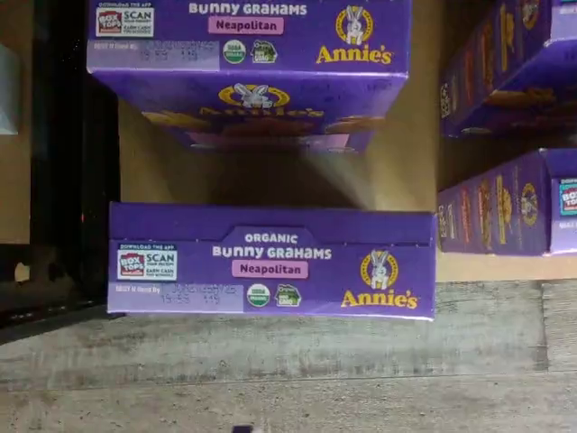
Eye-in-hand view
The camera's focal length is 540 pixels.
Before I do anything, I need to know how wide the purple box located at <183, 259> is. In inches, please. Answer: 1.7 inches.
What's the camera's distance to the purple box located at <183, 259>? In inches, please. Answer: 8.8 inches.
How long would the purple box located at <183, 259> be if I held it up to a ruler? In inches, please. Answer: 5.3 inches.
